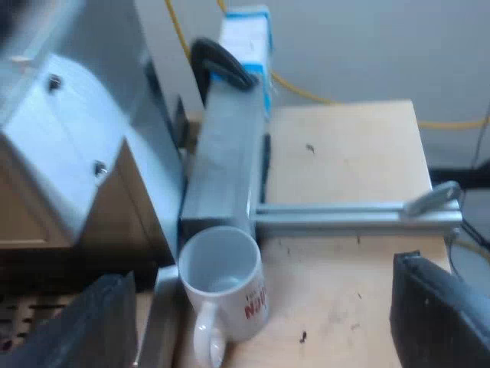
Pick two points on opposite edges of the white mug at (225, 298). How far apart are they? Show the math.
True size ≈ 12.2 cm
Edges: (212, 227), (234, 341)
Apparent size = √((234 - 212)² + (341 - 227)²) = 116 px
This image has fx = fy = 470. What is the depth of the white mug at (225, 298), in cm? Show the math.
Depth = focal length · true size / apparent size = 470 · 12.2 / 116 = 49.4 cm
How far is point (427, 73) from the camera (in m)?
1.239
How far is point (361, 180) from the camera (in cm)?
63.7
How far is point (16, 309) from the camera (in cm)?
49.2
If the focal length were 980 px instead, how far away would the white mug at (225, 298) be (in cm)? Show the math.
Depth = focal length · true size / apparent size = 980 · 12.2 / 116 = 103.1 cm
